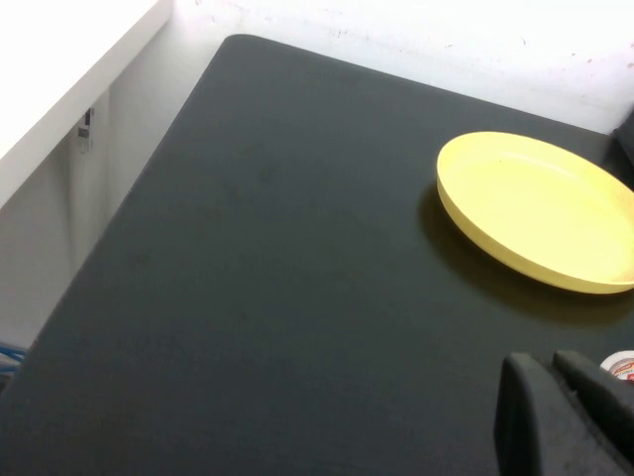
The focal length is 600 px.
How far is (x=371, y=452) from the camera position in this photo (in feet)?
0.947

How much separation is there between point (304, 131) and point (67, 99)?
0.185 meters

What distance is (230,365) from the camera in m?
0.306

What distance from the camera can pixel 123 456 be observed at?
0.844 feet

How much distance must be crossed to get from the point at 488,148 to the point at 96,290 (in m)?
0.373

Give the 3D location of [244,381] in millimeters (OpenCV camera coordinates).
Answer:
(-35, 68, 301)

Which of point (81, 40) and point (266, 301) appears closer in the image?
point (266, 301)

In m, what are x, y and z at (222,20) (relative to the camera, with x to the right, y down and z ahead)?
(-0.096, -0.239, 0.638)

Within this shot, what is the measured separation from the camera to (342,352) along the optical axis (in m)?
0.331

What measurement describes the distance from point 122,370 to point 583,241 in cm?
38.5

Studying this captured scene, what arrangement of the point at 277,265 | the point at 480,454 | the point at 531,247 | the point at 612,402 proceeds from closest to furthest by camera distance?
the point at 612,402
the point at 480,454
the point at 277,265
the point at 531,247

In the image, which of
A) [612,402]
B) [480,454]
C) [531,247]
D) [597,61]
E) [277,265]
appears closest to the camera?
[612,402]

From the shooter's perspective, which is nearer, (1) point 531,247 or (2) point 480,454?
(2) point 480,454

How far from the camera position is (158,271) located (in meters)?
0.344

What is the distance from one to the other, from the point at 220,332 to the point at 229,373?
27mm

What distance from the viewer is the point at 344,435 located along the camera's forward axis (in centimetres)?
29.2

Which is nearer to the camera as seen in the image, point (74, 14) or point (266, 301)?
point (266, 301)

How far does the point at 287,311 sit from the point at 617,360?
21.1 cm

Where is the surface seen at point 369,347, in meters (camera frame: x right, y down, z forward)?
(0.032, 0.058, 0.340)

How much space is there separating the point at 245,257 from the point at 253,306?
4.1 cm

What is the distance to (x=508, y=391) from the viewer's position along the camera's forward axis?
107 mm

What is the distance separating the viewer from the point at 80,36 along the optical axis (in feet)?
1.696

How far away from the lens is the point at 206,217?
390mm
